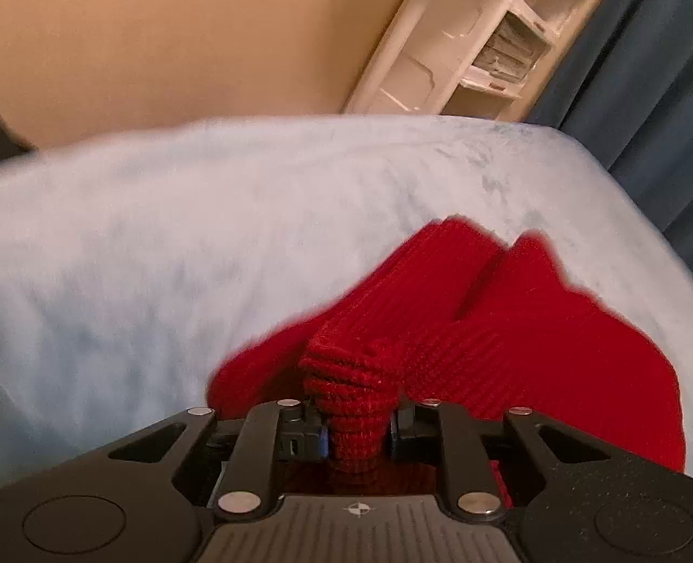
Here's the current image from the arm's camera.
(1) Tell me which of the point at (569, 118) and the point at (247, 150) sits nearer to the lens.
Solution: The point at (247, 150) is nearer.
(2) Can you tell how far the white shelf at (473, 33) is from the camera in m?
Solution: Its depth is about 0.795 m.
